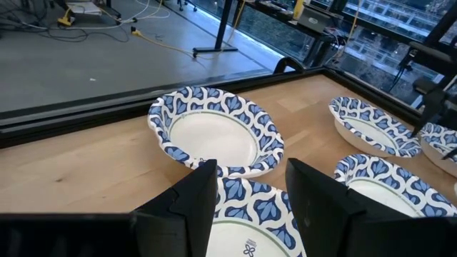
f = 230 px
From the tips of the fingers, how far is it to the bowl at [210, 125]? Reply in plain English.
Answer:
Approximately 257 millimeters.
